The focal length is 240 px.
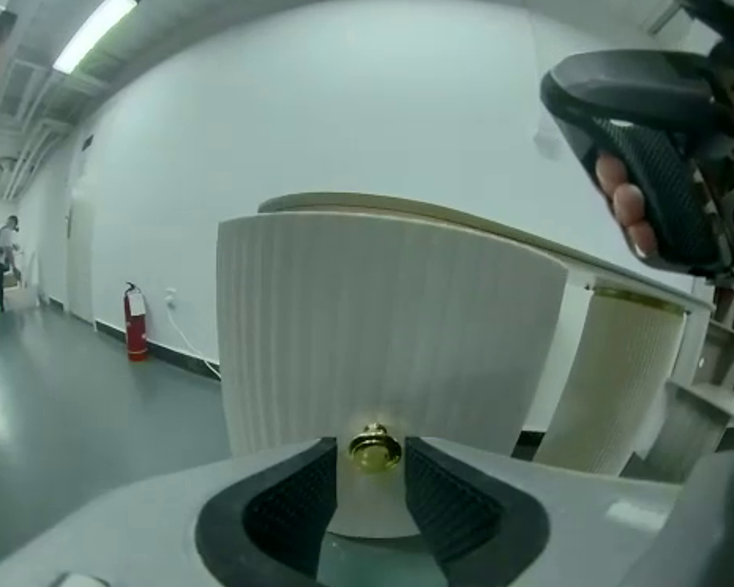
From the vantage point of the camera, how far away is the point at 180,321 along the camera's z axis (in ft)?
3.96

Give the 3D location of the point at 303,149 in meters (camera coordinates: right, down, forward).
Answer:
(-0.279, -0.638, 0.972)

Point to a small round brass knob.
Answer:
(374, 450)

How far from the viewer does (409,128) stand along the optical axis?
2.851 ft

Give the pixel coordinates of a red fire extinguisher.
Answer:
(136, 321)

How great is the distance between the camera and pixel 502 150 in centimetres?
80.0

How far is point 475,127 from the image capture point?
2.665 ft

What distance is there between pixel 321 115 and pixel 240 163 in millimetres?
445

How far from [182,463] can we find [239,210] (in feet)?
3.63

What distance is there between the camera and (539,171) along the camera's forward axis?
77.6cm

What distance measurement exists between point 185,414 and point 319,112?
1.50 metres

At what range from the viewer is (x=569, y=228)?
77.1cm

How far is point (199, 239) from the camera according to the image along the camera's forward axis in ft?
3.71

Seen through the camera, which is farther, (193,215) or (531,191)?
(193,215)

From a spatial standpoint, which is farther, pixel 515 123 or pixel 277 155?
pixel 277 155

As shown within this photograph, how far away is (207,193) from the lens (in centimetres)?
110.3

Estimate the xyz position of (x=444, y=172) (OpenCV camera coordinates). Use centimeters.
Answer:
(29.1, -47.5, 85.9)

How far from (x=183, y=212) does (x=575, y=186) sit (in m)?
1.90
